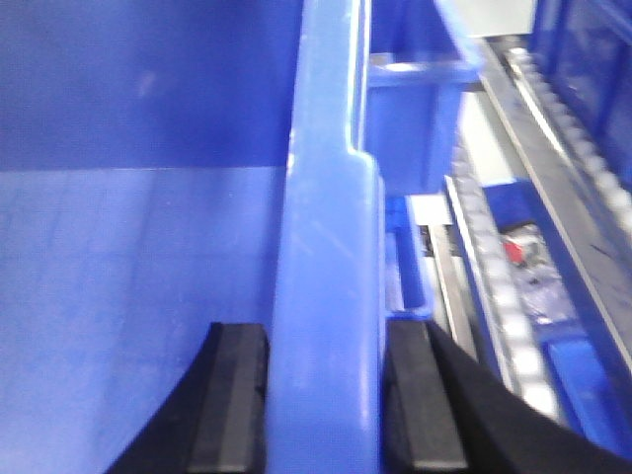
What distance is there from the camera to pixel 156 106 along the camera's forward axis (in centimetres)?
28.0

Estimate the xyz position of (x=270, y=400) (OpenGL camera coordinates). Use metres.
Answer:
(-0.009, -0.034, -0.091)

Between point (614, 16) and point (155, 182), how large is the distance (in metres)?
0.54

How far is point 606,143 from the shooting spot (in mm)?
625

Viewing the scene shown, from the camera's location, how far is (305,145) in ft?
0.38

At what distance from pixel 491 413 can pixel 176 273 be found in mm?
240

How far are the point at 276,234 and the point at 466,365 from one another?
0.773ft

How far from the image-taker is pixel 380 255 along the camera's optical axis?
10.8 cm

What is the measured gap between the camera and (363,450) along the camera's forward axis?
8.6 cm

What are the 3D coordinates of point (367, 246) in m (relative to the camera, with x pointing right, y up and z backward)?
(0.011, -0.006, -0.107)

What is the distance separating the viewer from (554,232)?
535mm

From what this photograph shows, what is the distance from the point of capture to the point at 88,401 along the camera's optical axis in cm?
26.3

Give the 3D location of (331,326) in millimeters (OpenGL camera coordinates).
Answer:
(3, -21, -96)

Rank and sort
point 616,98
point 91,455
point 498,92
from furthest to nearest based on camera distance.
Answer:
point 498,92
point 616,98
point 91,455

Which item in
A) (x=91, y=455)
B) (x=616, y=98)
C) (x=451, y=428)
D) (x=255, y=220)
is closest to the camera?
(x=451, y=428)

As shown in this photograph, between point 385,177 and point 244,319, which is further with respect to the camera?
point 385,177

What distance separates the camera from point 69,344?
0.27 metres

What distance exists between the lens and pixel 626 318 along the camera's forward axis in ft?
1.41

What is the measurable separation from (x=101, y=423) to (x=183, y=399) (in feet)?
0.68

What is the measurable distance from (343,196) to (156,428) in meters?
0.06

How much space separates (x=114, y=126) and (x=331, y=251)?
23.7cm

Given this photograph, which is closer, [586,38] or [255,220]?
[255,220]

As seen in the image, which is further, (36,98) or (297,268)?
(36,98)
